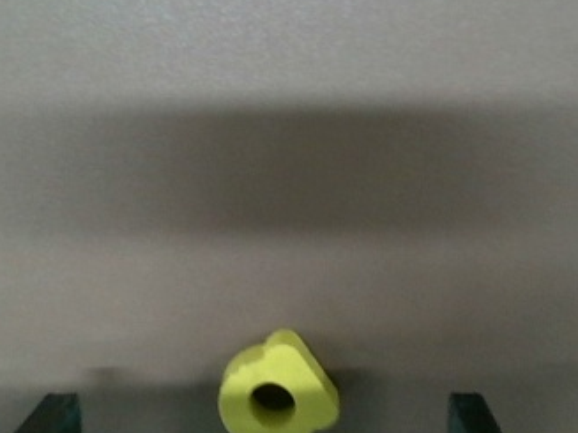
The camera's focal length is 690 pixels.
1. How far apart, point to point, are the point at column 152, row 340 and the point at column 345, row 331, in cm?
4.6
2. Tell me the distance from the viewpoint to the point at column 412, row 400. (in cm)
17.1
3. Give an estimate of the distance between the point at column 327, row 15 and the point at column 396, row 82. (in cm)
2.1
